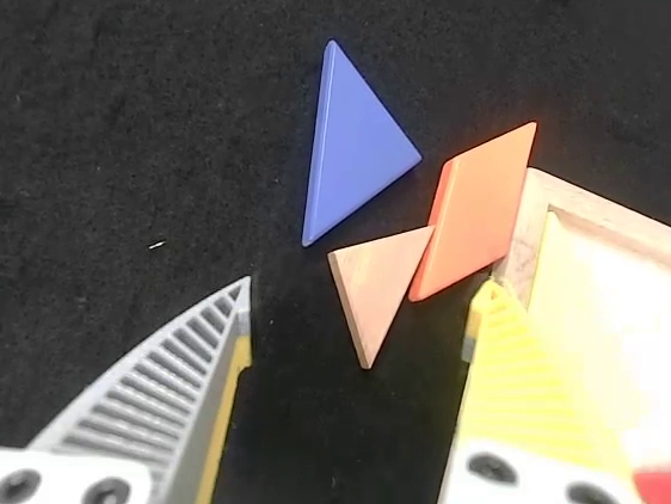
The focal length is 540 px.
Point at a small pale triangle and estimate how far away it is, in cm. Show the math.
Pixel: (375, 278)
Edge pixels: (330, 267), (400, 298)
Apparent span = √((400 - 330)² + (298 - 267)²) = 77 px
True span ≈ 2.3 cm
Depth = focal length × true span / apparent span = 540 × 2.3 / 77 = 16.1 cm
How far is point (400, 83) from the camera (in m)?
0.18
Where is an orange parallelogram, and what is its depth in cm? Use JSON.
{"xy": [473, 213], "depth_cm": 16.9}
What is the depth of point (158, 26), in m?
0.17
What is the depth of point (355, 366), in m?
0.16
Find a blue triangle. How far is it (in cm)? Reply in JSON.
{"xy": [355, 146], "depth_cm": 16.5}
